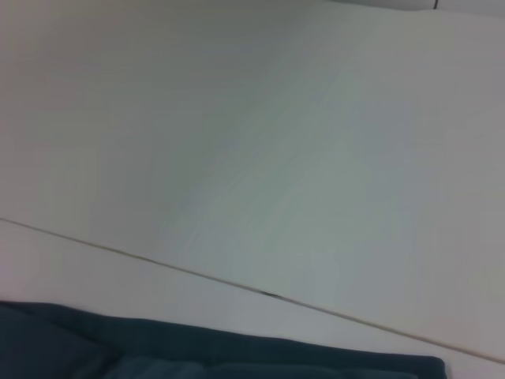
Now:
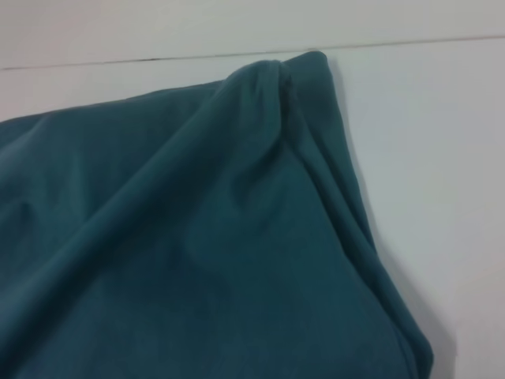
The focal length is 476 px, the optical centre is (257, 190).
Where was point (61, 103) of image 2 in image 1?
[189, 316]
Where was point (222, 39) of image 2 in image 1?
[348, 298]
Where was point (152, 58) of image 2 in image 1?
[279, 294]
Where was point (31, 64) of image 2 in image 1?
[167, 262]
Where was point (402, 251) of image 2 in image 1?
out of view
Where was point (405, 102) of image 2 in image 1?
out of view
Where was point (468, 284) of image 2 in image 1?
out of view
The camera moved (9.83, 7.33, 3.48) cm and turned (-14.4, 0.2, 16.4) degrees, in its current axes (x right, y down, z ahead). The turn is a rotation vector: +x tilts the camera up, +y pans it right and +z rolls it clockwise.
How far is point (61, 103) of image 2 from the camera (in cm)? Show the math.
Match in image 1: (189, 316)
Lens distortion: small
With the camera's turn undone = (189, 316) rotated by (14.4, -0.2, -16.4) degrees = (210, 209)
Disparity in x = 210 - 61 = 149 px
Pixels from centre = 210 - 257 = -47 px
Depth = (focal length * move right - pixels from centre * move ahead) / disparity = (476 * 9.83 - (-47) * 3.48) / 149 = (4679.08 - (-163.56)) / 149 = 4842.64 / 149 = 32.5 cm
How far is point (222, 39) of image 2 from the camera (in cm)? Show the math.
Match in image 1: (348, 298)
Lens distortion: small
With the camera's turn undone = (348, 298) rotated by (14.4, -0.2, -16.4) degrees = (354, 149)
Disparity in x = 354 - 222 = 132 px
Pixels from centre = 354 - 257 = 97 px
Depth = (focal length * move right - pixels from centre * move ahead) / disparity = (476 * 9.83 - 97 * 3.48) / 132 = (4679.08 - 337.56) / 132 = 4341.52 / 132 = 32.9 cm
